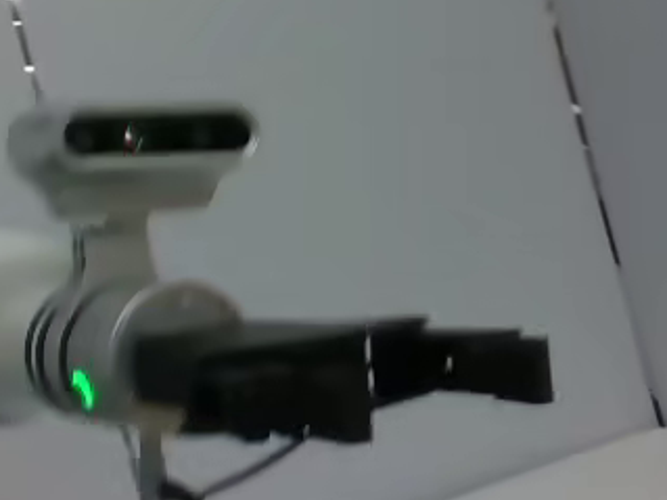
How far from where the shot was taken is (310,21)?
93.2 cm

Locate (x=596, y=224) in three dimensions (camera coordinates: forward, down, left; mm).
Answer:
(995, -20, -206)

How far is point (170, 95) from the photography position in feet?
2.975

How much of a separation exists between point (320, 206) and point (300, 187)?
21 mm

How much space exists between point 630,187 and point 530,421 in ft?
0.638

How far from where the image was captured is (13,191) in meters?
0.878

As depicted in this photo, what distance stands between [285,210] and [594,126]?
250 mm

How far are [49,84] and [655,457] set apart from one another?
20.10 inches

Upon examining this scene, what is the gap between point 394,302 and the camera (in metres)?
0.953

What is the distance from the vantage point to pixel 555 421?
0.989 meters

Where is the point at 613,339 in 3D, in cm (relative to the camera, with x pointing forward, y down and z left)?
(100.0, 7.0, -21.8)

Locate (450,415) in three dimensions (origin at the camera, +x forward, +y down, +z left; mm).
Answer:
(968, 124, -88)

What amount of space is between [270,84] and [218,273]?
143 mm

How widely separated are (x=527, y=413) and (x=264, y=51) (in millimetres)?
341

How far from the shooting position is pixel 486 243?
38.25 inches

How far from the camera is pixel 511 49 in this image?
0.974 m

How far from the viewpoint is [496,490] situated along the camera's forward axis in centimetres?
95.9

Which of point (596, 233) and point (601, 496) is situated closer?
point (601, 496)

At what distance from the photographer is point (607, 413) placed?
0.999 metres
